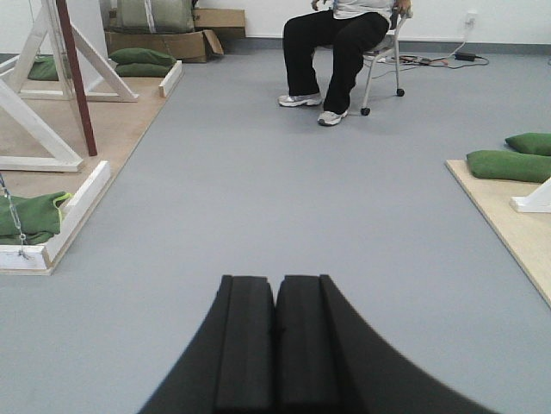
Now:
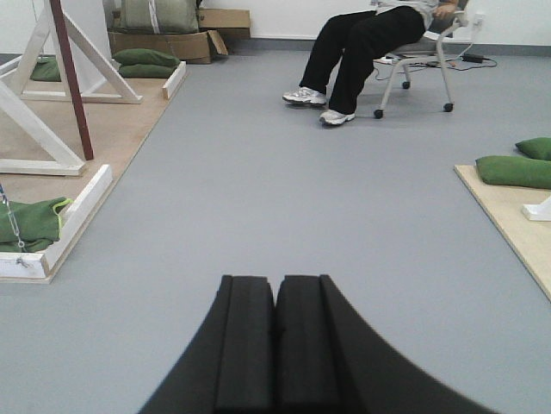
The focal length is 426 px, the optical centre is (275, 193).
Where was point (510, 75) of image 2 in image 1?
[501, 73]
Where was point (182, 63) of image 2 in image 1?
[178, 62]
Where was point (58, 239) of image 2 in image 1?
[58, 232]
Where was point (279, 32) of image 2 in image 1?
[274, 31]
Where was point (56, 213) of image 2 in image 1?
[56, 207]
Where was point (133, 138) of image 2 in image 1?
[130, 135]
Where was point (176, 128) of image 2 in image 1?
[173, 126]
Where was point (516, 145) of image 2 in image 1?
[506, 140]
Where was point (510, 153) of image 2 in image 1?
[499, 147]
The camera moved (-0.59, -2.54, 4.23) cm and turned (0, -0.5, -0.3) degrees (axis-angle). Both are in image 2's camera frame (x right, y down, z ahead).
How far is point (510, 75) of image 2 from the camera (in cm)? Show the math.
In image 1: (501, 73)
Lens distortion: small
Without the rotation = (501, 73) rotated by (0, 0.5, 0.3) degrees = (506, 74)
Parallax in x = 506 - 510 = -4 px, too small to triangulate
Depth ≈ 361.6 cm
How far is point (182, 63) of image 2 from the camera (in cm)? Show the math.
In image 1: (178, 62)
Lens distortion: small
Without the rotation = (178, 62) rotated by (0, 0.5, 0.3) degrees = (183, 62)
Parallax in x = 183 - 182 = 1 px, too small to triangulate
Depth ≈ 332.7 cm
